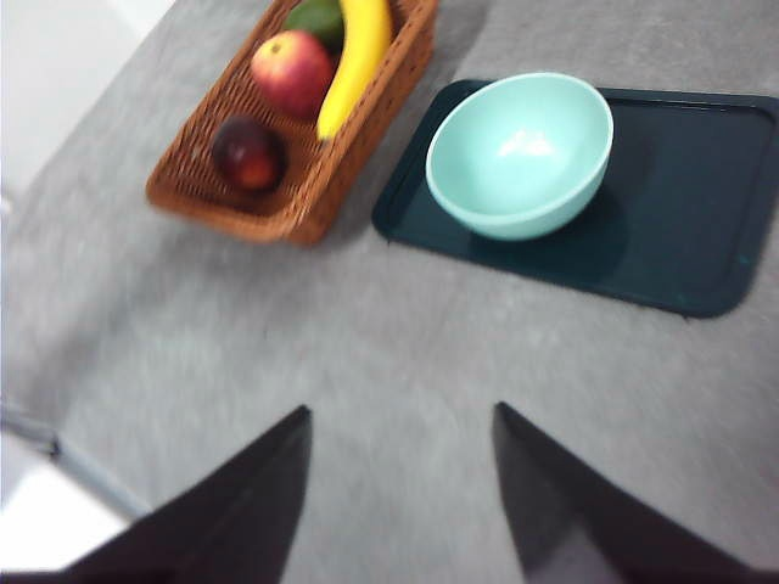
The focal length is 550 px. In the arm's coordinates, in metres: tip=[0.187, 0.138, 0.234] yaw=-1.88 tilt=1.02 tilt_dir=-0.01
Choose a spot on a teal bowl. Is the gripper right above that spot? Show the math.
Teal bowl: at (517, 157)
Where the gripper would land: (574, 555)
Gap right in the picture: about 0.008 m (measured parallel to the ground, though from here the point appears left of the landing spot)
Gap up in the picture: about 0.265 m
Picture right, in the arm's axes = (cos(yaw), sin(yaw)) = (cos(-1.88), sin(-1.88)) = (-0.304, -0.953)
Picture up, in the arm's axes = (-sin(yaw), cos(yaw)) = (0.953, -0.304)
Move = gap right * picture right + gap up * picture up = 0.008 * (-0.304, -0.953) + 0.265 * (0.953, -0.304) = (0.250, -0.088) m
New position = tip + move = (0.187, 0.138) + (0.250, -0.088) = (0.437, 0.050) m
Length of the move = sqrt(0.250^2 + (-0.088)^2) = 0.265 m
Lined up (within 0.02 m)? 0.265 >= 0.02, so no
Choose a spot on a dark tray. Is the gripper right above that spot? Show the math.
Dark tray: at (670, 236)
Where the gripper would land: (574, 555)
Gap right in the picture: about 0.089 m
Gap up in the picture: about 0.174 m
Picture right, in the arm's axes = (cos(yaw), sin(yaw)) = (cos(-1.88), sin(-1.88)) = (-0.304, -0.953)
Picture up, in the arm's axes = (-sin(yaw), cos(yaw)) = (0.953, -0.304)
Move = gap right * picture right + gap up * picture up = 0.089 * (-0.304, -0.953) + 0.174 * (0.953, -0.304) = (0.139, -0.138) m
New position = tip + move = (0.187, 0.138) + (0.139, -0.138) = (0.326, 0.000) m
Length of the move = sqrt(0.139^2 + (-0.138)^2) = 0.196 m
Lined up (within 0.02 m)? 0.196 >= 0.02, so no
